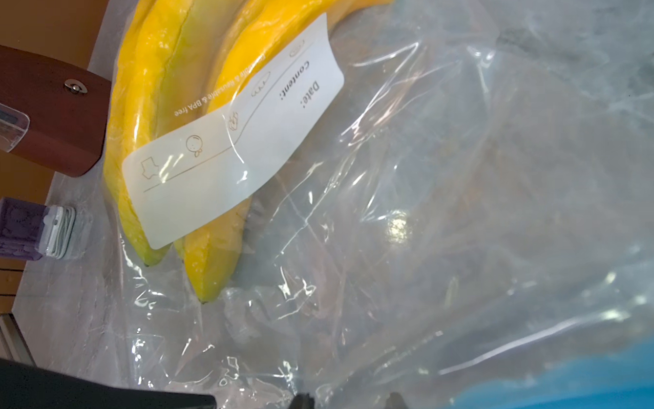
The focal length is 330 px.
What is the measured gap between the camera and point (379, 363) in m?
0.136

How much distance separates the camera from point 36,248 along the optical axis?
1.436 feet

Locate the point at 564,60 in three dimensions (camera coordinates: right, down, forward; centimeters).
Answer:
(8.9, -5.0, 12.0)

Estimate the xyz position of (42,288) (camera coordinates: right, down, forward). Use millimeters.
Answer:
(-368, 103, 445)

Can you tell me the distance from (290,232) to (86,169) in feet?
1.231

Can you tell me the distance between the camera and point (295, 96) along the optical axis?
15.1cm

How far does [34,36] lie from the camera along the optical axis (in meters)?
0.526

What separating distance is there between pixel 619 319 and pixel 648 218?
0.099 ft

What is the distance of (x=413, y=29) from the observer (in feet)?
0.546

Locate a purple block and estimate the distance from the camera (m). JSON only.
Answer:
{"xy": [14, 229], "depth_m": 0.436}

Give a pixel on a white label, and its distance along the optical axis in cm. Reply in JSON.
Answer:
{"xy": [239, 141], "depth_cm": 16.4}

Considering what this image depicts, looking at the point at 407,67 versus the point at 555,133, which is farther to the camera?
the point at 407,67

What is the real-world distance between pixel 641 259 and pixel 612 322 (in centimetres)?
2.0

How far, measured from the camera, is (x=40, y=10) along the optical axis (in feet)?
1.732

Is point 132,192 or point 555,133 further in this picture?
point 132,192

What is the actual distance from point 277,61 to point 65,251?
0.408 metres

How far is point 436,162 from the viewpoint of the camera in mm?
142

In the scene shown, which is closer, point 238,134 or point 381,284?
point 381,284

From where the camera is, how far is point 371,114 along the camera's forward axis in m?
0.170
